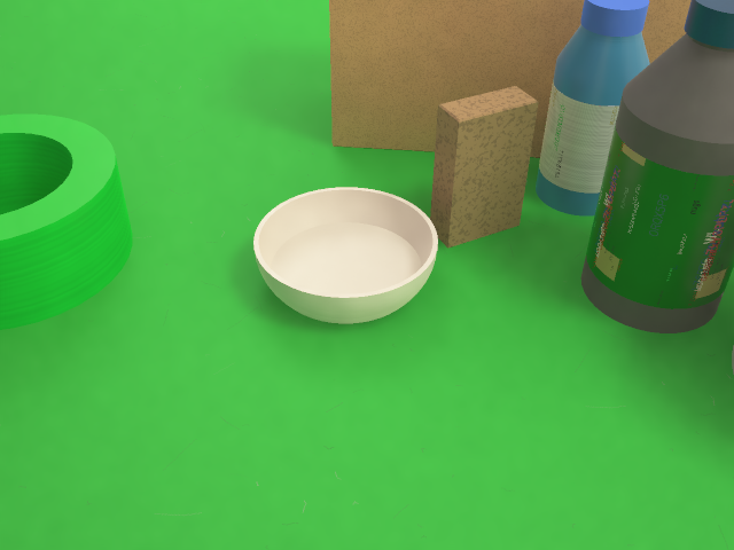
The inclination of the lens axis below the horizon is 39°.
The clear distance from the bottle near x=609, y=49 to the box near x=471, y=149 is 0.025 meters.
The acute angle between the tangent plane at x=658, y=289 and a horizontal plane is 90°.
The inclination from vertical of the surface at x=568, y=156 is 0°.
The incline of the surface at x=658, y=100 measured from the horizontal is 55°.
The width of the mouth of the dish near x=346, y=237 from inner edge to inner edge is 0.083 meters.
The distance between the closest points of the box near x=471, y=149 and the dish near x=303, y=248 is 0.012 meters.
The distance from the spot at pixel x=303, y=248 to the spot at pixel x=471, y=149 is 0.097 meters.
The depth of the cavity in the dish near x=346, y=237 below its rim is 0.018 meters.
